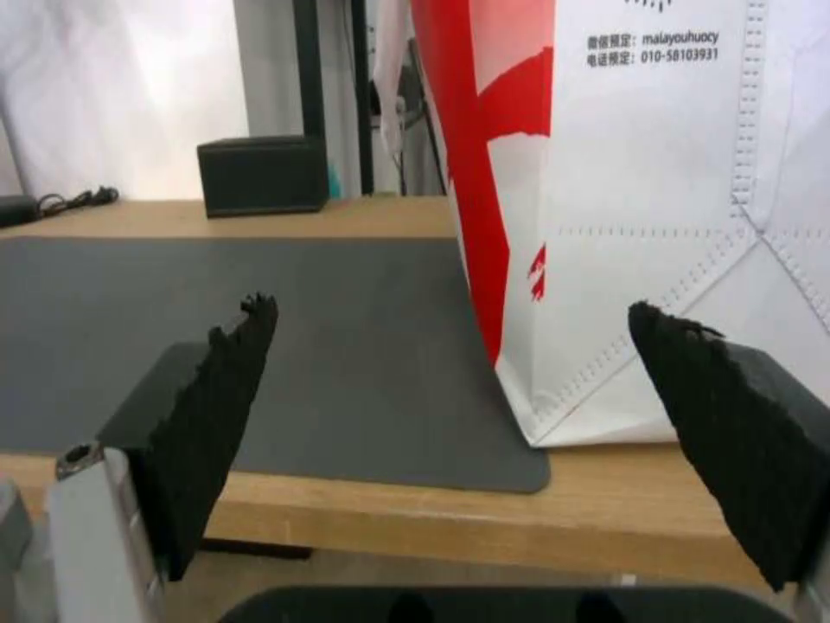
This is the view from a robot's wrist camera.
The range from the camera to the black box located at (266,174) is 74.7 cm.
In the real world, the longest dimension of the black box located at (266,174) is about 22.2 cm.
The estimated depth of the bag from the camera is 22.6 cm.
